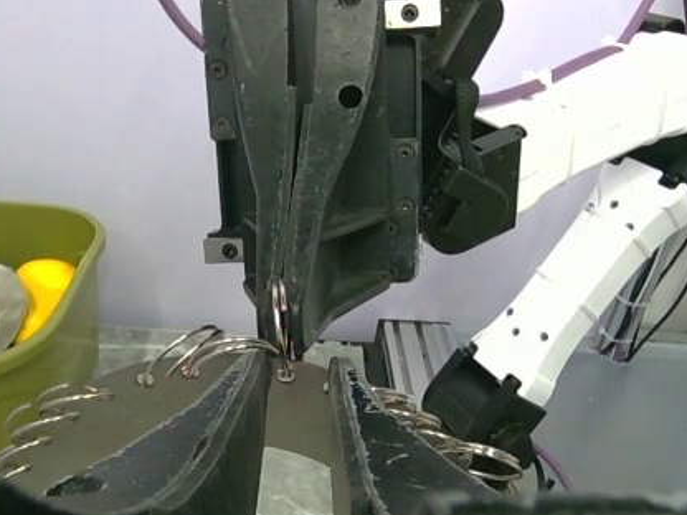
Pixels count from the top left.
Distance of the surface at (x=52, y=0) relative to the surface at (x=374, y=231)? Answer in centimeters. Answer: It's about 57.7 centimeters.
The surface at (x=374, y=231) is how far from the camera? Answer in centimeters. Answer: It's 21.8 centimeters away.
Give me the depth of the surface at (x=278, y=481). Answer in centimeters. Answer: That's 57.7 centimeters.
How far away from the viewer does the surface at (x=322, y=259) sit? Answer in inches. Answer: Around 7.0 inches.
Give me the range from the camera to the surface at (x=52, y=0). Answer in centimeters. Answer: I'd say 64.4 centimeters.
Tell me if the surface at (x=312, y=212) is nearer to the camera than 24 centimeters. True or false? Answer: True
